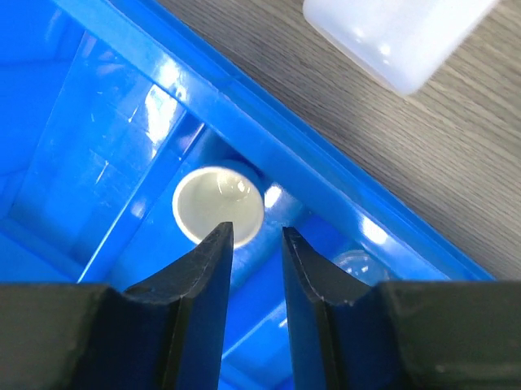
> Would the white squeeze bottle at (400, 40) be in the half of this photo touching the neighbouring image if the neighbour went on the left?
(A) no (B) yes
A
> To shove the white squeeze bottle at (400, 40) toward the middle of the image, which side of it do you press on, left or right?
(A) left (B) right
B
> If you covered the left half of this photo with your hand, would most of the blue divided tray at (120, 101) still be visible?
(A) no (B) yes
A
